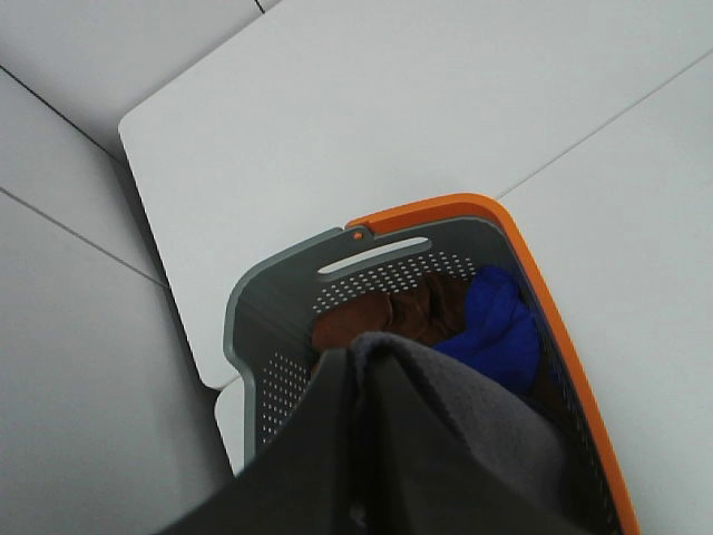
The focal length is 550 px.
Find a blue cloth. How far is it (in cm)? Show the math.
Position in the image: (498, 344)
Edges: (464, 307), (540, 348)
Span in the image = sqrt((540 - 464)^2 + (348 - 307)^2) = 86 px
Physical span: about 7.8 cm
Distance from the camera = focal length * physical span / span in the image = 550 * 7.8 / 86 = 49.9 cm
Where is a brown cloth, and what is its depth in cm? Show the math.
Position in the image: (425, 312)
Edges: (321, 314), (462, 307)
Span in the image = sqrt((462 - 321)^2 + (314 - 307)^2) = 141 px
Physical span: about 14.6 cm
Distance from the camera = focal length * physical span / span in the image = 550 * 14.6 / 141 = 57.0 cm
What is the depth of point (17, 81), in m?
0.89
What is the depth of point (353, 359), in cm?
10.9
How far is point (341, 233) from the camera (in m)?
0.49
